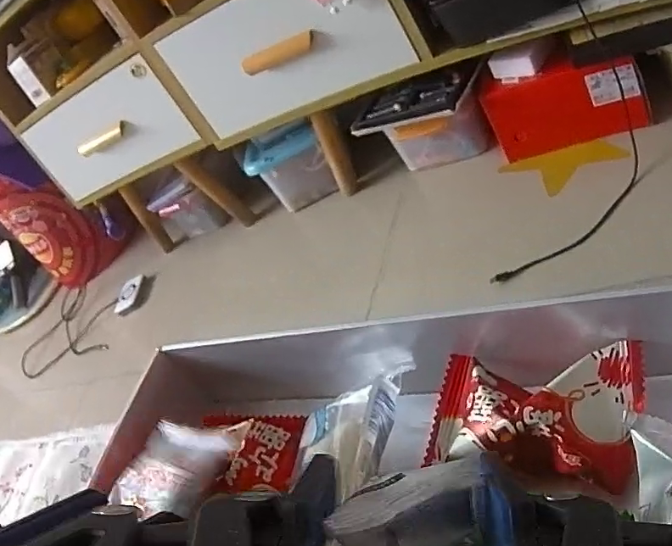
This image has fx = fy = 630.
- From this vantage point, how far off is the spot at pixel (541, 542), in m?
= 0.083
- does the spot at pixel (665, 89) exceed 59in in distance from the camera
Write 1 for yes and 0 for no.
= 0
